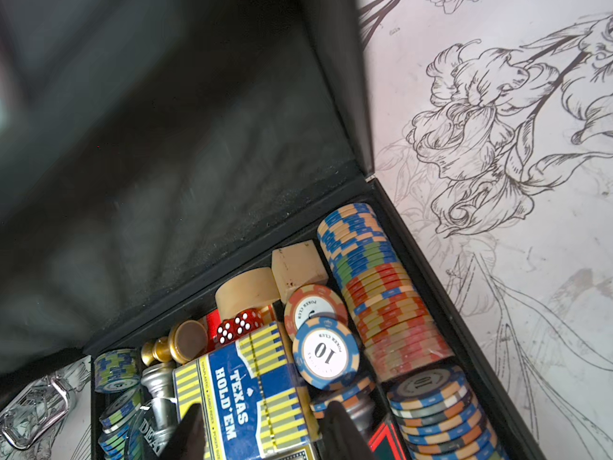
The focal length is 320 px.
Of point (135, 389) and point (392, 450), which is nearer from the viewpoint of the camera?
point (392, 450)

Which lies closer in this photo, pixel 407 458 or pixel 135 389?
pixel 407 458

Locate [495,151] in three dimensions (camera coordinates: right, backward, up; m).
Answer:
(0.120, -0.228, 0.047)

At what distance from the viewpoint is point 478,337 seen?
0.197 meters

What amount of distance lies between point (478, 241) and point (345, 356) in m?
0.107

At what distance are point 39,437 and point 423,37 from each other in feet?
1.751

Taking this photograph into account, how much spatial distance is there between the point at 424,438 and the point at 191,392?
145 mm

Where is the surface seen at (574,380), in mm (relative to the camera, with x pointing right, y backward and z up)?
(130, -176, -70)

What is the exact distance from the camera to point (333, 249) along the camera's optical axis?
204 millimetres

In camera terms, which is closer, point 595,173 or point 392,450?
point 392,450

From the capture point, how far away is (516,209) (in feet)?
0.693

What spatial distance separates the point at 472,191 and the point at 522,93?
69 millimetres

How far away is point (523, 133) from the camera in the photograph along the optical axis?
224mm

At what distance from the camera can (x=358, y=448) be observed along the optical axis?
7.5 centimetres

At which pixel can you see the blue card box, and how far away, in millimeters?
(245, 383), 195 millimeters

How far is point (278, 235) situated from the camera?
232 millimetres

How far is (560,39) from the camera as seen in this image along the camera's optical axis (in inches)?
9.25

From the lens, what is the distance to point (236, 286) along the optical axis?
22.5cm
